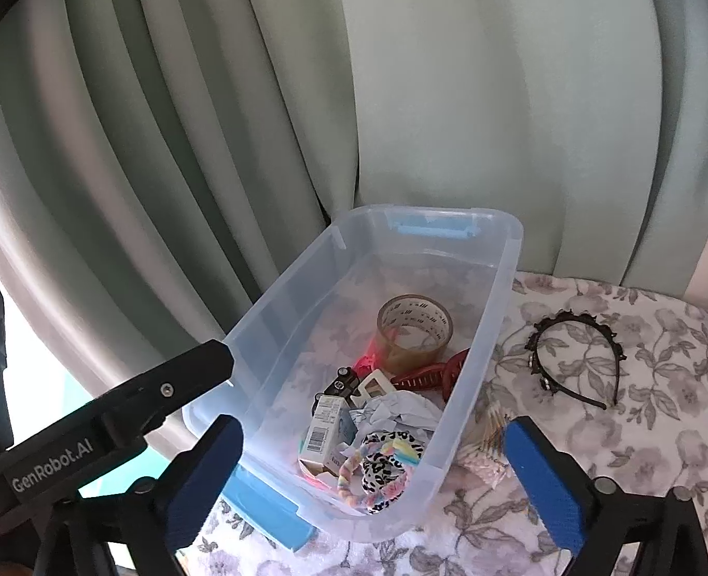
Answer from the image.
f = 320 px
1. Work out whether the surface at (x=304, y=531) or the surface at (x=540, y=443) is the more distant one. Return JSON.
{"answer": "surface at (x=304, y=531)"}
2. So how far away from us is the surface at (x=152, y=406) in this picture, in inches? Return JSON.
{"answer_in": 3.5}
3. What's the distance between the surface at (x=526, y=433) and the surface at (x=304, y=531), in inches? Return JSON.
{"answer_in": 6.1}
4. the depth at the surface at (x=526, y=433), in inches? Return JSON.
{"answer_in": 3.3}
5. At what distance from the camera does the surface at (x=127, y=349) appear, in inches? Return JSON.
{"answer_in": 10.5}
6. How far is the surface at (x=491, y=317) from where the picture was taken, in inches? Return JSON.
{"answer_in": 7.9}
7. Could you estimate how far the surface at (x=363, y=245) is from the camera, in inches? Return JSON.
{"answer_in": 15.5}
